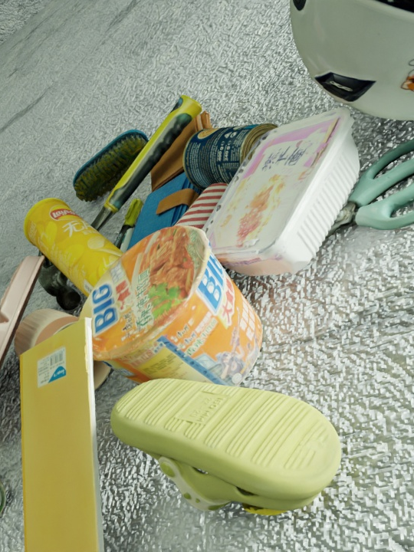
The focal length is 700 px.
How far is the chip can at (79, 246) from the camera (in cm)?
85.9
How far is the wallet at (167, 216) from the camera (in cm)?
88.2
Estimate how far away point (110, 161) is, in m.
1.077
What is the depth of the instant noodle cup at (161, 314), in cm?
64.7
